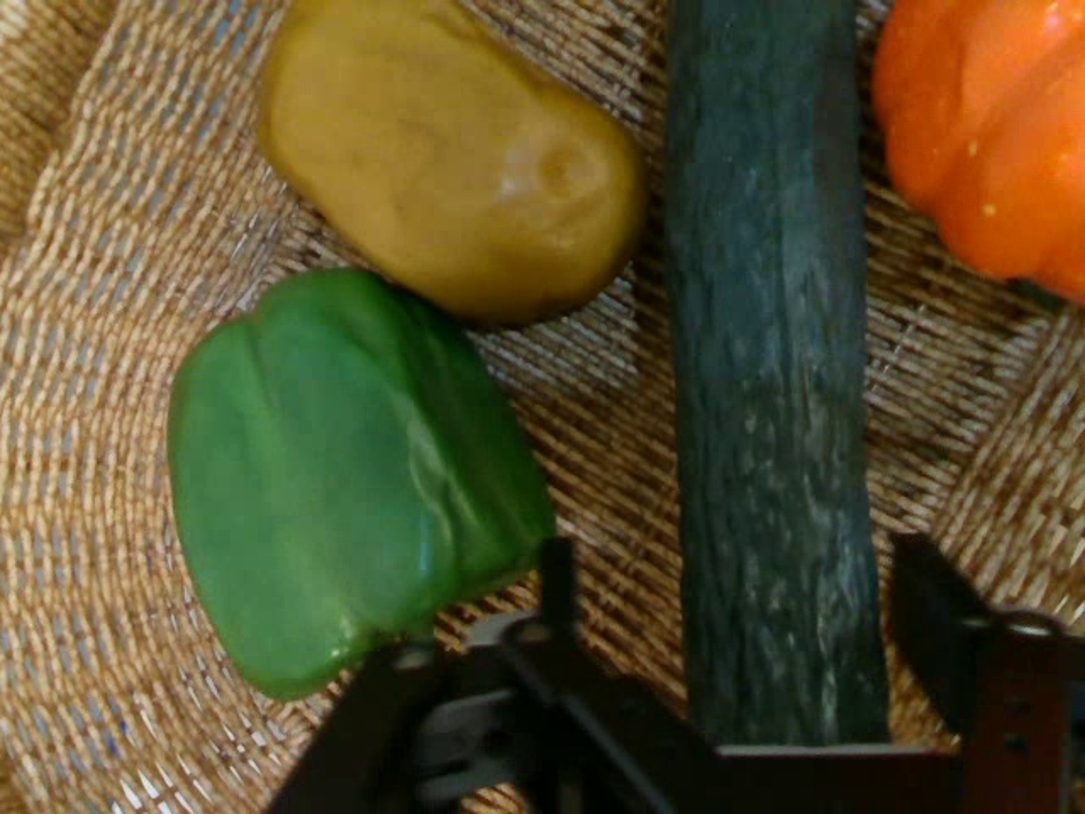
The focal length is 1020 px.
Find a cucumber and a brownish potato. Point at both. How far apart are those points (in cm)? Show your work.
Cucumber: pixel (770, 424), depth ≈ 18.9 cm
Brownish potato: pixel (451, 153), depth ≈ 20.9 cm
Difference in the image plane ≈ 8.2 cm
Depth difference = 20.9 - 18.9 = 2.0 cm
Distance = √(difference in the image plane² + depth difference²) = √(8.2² + 2.0²) = 8.4 cm
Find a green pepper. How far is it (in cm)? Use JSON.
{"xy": [338, 475], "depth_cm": 19.9}
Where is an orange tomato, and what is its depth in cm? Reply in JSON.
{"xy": [994, 128], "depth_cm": 17.5}
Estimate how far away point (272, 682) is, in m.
0.203
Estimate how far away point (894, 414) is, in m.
0.236
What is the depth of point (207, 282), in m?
0.269
